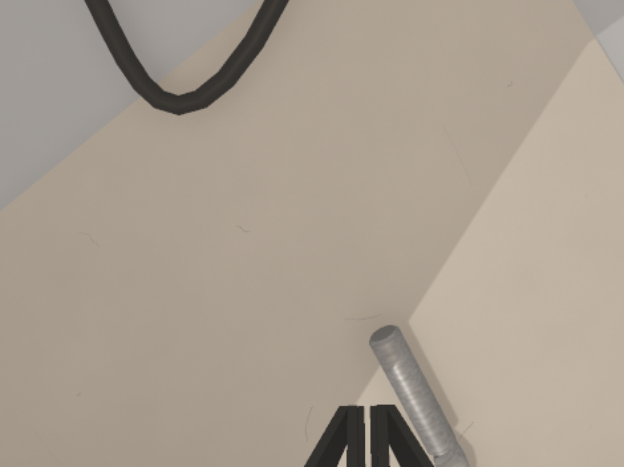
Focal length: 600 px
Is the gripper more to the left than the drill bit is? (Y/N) Y
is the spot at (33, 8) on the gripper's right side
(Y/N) N
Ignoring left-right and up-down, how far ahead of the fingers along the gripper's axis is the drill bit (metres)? 0.073 meters
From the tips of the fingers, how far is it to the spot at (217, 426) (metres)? 0.151 meters
